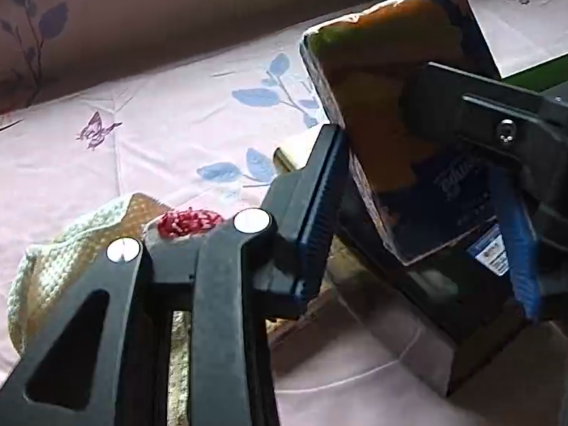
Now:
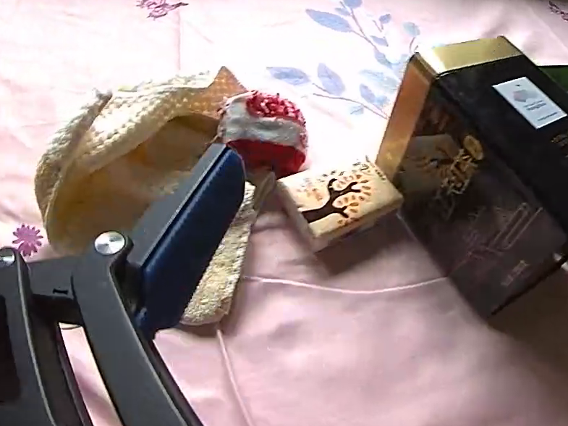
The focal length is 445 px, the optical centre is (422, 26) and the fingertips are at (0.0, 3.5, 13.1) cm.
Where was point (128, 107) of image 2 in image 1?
[61, 258]
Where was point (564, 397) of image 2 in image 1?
out of view
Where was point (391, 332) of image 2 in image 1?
out of view
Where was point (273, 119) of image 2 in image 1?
[188, 237]
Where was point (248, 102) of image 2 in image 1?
[159, 226]
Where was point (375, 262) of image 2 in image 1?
[321, 357]
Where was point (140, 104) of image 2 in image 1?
[68, 253]
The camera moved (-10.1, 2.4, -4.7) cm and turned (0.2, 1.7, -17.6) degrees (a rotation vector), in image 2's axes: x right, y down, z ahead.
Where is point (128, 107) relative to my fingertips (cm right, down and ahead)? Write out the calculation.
Same point in image 1: (61, 258)
Lens distortion: too large to triangulate
Depth ≈ 23.4 cm
Right of the camera ≈ -18.7 cm
Down from the camera ≈ 5.2 cm
From the fingertips = (right, down, depth) - fingertips = (-18.7, 5.2, 23.4) - (0.0, 3.5, 13.1) = (-18.7, 1.7, 10.3) cm
If I closed now, would that point be between the fingertips? no
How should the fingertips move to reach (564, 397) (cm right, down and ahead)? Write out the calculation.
Same point in image 1: out of view, so can't triangulate
Depth ≈ 20.0 cm
Right of the camera ≈ 9.1 cm
Down from the camera ≈ 23.8 cm
From the fingertips = (right, down, depth) - fingertips = (9.1, 23.8, 20.0) - (0.0, 3.5, 13.1) = (9.1, 20.3, 6.9) cm
If I closed now, would that point be between the fingertips? no
